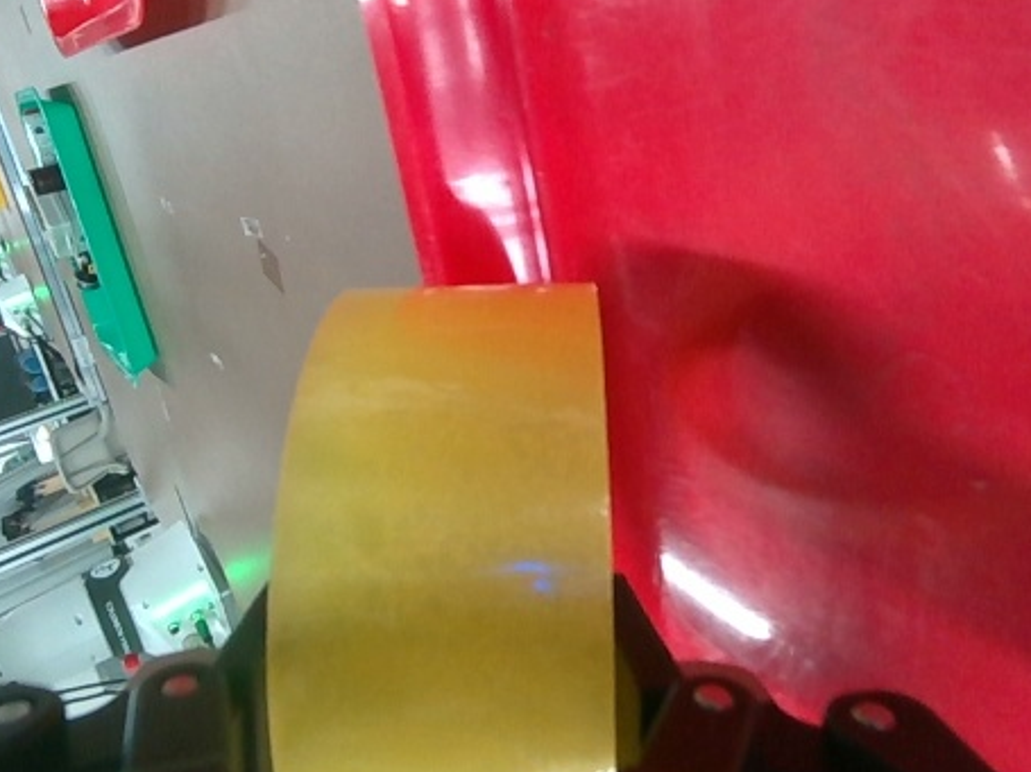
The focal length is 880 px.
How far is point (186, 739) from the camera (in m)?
0.11
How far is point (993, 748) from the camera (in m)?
0.17
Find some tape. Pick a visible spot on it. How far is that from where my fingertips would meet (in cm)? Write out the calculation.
Where the fingertips would meet: pixel (462, 612), depth ≈ 16.4 cm
Tape: pixel (447, 517), depth ≈ 12.2 cm
Forward = object depth − fingertip depth = 12.2 − 16.4 = -4.2 cm
Right of the fingertips ≈ 0.1 cm
Down from the fingertips ≈ -2.9 cm
Total distance = √(forward² + right² + down²) = √((-4.2)² + 0.1² + (-2.9)²) = 5.1 cm
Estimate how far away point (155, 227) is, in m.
0.73
